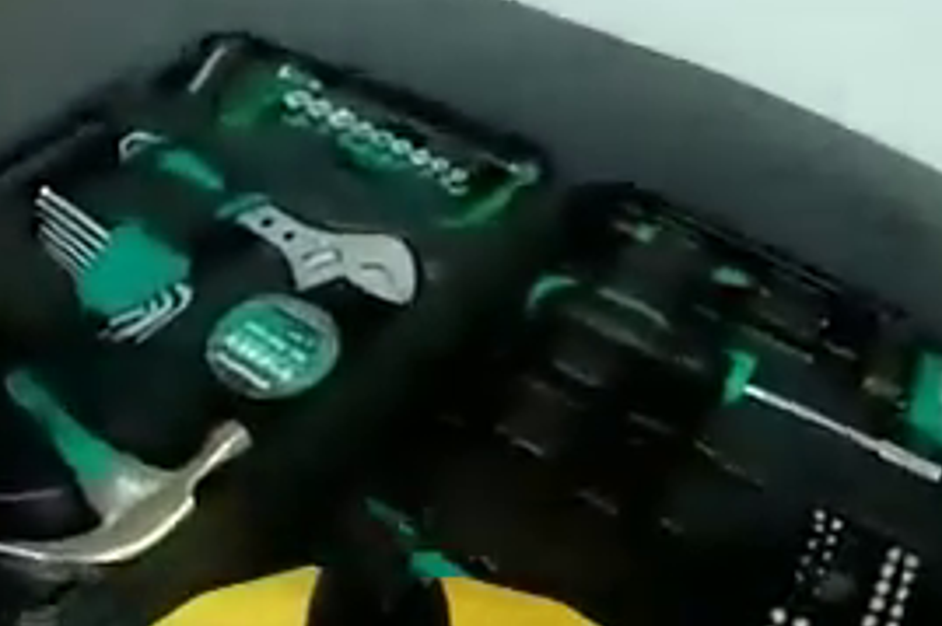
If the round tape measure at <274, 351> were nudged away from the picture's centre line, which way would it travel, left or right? left
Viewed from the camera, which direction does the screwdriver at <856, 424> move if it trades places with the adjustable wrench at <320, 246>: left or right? left
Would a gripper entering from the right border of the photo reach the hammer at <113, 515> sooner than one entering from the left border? no
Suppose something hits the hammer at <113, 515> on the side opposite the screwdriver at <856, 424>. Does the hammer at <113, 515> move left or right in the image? right
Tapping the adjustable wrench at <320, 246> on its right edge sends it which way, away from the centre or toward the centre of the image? away from the centre
